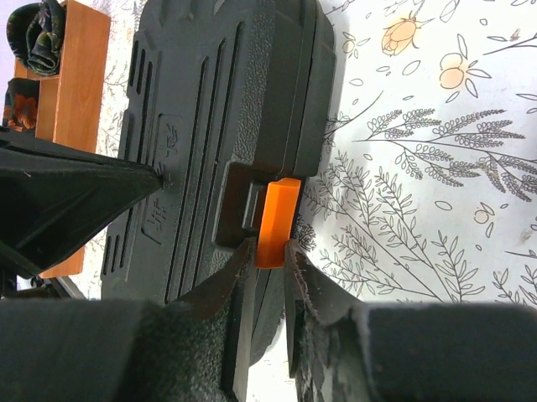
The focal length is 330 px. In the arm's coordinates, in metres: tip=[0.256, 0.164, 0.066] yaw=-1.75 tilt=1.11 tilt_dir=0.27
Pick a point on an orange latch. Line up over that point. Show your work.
Orange latch: at (284, 192)
Spot straight below the gripper: (275, 245)
Offset right in the picture ≈ 0.004 m
Offset up in the picture ≈ 0.025 m
Picture right, in the arm's axes = (cos(yaw), sin(yaw)) = (cos(-1.75), sin(-1.75)) = (-0.178, -0.984)
Picture up, in the arm's axes = (-sin(yaw), cos(yaw)) = (0.984, -0.178)
Move = offset right × picture right + offset up × picture up = 0.004 × (-0.178, -0.984) + 0.025 × (0.984, -0.178) = (0.024, -0.008) m
New position = tip + move = (0.256, 0.164) + (0.024, -0.008) = (0.280, 0.156) m
Length of the move = √(0.024² + (-0.008)²) = 0.025 m
Lined up before the move (within 0.02 m)? 0.025 ≥ 0.02, so no
